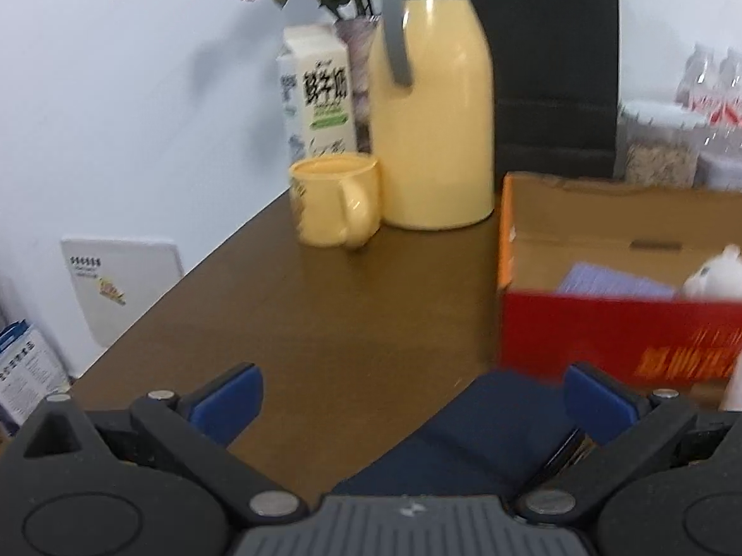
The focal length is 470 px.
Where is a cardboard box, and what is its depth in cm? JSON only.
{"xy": [661, 234], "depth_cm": 44.0}
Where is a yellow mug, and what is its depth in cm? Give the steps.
Pixel: (334, 191)
Edge pixels: (291, 202), (380, 199)
Size in the image = √((380 - 291)² + (202 - 199)²) = 89 px
True size ≈ 9.3 cm
Distance = focal length · true size / size in the image = 470 · 9.3 / 89 = 49.1 cm
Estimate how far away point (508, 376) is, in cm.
24.8
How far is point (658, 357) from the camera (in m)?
0.25
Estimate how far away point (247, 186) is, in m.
0.82
